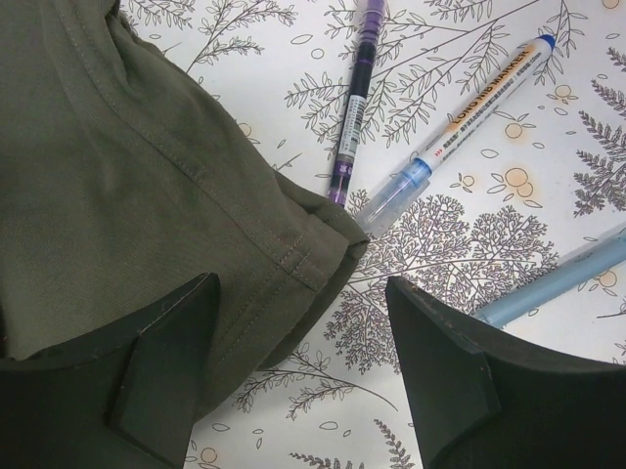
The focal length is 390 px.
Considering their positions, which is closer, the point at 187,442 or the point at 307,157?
the point at 187,442

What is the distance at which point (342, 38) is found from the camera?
0.197m

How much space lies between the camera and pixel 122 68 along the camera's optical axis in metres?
0.152

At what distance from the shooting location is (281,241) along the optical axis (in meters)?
0.148

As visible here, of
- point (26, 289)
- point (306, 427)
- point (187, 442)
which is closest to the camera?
point (187, 442)

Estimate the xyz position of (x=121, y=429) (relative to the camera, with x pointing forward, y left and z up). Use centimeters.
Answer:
(7.3, 3.5, -3.7)

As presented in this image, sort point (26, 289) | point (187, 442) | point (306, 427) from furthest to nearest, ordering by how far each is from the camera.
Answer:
point (306, 427) → point (26, 289) → point (187, 442)

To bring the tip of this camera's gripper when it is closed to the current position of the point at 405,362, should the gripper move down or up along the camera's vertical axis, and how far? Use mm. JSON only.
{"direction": "down", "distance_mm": 22}

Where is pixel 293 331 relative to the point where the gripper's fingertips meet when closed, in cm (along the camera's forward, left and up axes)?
(2.6, 0.4, -2.5)

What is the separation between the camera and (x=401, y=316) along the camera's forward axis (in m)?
0.128

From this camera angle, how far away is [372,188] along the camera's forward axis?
0.191 metres

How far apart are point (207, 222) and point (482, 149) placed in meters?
0.140

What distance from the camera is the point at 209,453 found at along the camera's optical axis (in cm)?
18.1

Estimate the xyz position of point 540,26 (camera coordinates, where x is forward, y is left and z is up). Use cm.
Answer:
(19.8, -12.3, 11.0)

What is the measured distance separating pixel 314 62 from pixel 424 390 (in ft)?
0.534

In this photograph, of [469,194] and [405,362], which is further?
[469,194]

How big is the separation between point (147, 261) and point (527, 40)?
0.709 feet

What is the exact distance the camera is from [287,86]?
195 millimetres

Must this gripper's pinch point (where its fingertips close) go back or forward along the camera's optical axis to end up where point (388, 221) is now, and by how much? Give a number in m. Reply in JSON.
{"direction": "forward", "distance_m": 0.036}

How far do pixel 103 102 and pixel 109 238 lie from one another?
54mm

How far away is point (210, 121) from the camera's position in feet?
0.524

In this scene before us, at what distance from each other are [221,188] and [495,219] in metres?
0.133

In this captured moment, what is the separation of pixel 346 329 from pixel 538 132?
14.0 cm

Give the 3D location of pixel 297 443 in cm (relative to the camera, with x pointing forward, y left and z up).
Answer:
(18.1, 0.4, -9.8)

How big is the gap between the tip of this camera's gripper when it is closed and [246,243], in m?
0.027

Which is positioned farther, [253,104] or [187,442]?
[253,104]

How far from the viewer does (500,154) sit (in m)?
0.192
